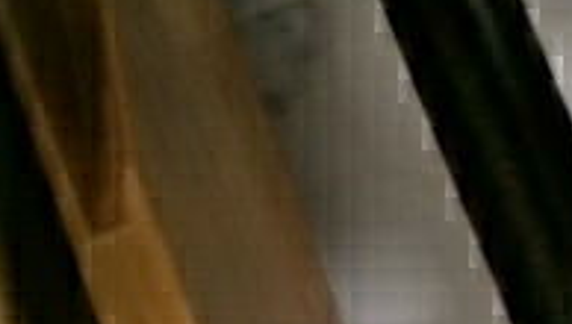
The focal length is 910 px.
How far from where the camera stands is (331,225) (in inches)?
9.08

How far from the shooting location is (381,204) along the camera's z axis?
228mm

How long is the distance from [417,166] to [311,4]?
0.051 meters

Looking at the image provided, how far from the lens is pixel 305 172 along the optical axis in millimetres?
234

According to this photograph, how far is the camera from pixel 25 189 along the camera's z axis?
0.382ft

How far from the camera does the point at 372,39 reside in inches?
9.18

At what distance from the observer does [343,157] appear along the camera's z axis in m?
0.232

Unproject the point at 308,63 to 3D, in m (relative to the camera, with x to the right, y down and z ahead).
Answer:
(0.006, -0.025, 0.238)

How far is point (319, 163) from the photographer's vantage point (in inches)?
9.20

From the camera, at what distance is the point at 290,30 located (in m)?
0.240

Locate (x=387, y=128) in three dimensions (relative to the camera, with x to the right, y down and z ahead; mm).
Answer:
(26, -9, 230)

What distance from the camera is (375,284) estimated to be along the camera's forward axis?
22.5 centimetres

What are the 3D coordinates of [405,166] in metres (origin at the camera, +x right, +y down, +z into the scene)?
(0.030, 0.001, 0.227)
